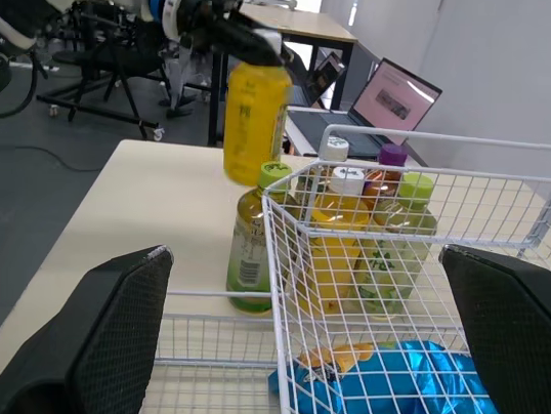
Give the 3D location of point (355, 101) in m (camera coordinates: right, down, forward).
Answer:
(0.242, -0.315, 1.210)

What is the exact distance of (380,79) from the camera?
1153 mm

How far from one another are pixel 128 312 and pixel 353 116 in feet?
3.911

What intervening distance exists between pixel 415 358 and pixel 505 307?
0.603ft

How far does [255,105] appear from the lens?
365 mm

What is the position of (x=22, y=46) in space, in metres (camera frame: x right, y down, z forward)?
(-0.225, -0.142, 0.360)

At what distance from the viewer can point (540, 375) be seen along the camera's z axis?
0.065m

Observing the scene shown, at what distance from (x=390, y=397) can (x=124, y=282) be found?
7.57 inches

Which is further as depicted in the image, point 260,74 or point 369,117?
point 369,117

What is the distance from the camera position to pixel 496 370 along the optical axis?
78mm

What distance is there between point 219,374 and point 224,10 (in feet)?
1.012

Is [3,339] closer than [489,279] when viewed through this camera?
No

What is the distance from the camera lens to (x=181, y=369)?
0.331 meters

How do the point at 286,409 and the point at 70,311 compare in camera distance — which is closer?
the point at 70,311

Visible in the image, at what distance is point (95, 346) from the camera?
0.197ft

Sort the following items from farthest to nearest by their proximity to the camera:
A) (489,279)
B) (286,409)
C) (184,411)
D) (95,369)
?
(184,411)
(286,409)
(489,279)
(95,369)

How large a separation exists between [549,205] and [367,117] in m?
0.899

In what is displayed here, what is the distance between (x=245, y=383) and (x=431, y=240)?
18.7cm

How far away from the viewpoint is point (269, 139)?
15.24 inches

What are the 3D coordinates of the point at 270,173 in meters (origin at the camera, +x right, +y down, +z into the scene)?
(-0.004, -0.027, 0.326)

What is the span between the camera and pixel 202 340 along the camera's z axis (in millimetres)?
356

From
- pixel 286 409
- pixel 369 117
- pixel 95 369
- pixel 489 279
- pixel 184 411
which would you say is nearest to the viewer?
pixel 95 369

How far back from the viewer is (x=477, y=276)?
0.281 ft
